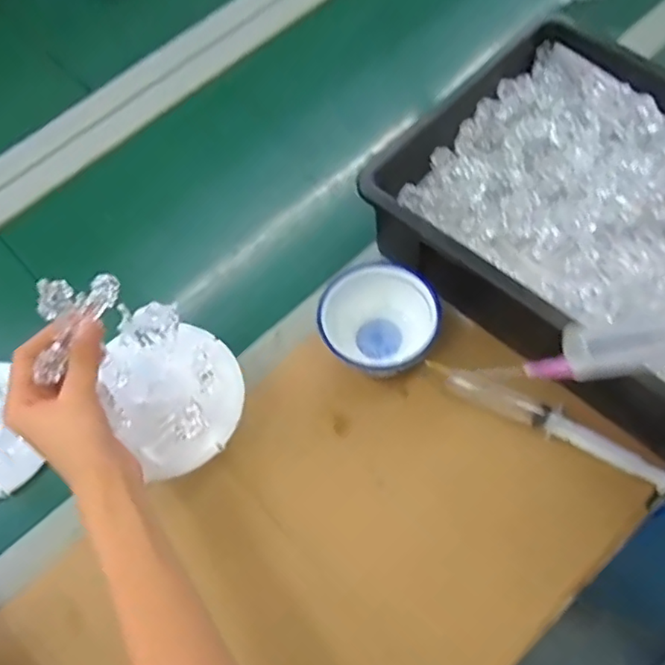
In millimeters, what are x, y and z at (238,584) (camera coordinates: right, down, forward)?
(-71, 192, 410)

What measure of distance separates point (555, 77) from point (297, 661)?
56.3cm

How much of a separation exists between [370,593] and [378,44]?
1082mm

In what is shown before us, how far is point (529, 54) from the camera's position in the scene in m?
0.592

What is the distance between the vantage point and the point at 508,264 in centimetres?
54.5

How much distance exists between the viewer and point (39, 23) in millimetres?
897

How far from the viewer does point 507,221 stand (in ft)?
1.822

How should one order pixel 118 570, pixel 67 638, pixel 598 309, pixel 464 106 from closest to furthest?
pixel 118 570 < pixel 67 638 < pixel 598 309 < pixel 464 106

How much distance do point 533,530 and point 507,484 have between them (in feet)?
0.135

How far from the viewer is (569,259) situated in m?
0.539

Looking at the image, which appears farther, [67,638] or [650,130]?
[650,130]

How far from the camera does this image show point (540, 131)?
569 mm

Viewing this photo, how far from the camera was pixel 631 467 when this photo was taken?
0.442 meters

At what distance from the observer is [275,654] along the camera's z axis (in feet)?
1.278

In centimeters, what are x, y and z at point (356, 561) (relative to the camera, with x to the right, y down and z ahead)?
(2.0, 18.4, 43.6)

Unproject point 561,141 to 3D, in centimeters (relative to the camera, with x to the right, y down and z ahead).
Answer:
(21.3, -17.2, 56.7)

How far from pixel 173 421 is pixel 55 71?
736mm

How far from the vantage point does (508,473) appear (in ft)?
1.524

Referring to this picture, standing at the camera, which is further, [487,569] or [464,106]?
[464,106]

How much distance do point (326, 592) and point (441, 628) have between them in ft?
0.299

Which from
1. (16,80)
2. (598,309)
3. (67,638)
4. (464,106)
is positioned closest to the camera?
(67,638)

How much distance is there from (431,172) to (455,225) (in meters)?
0.053

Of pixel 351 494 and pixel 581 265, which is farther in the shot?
pixel 581 265
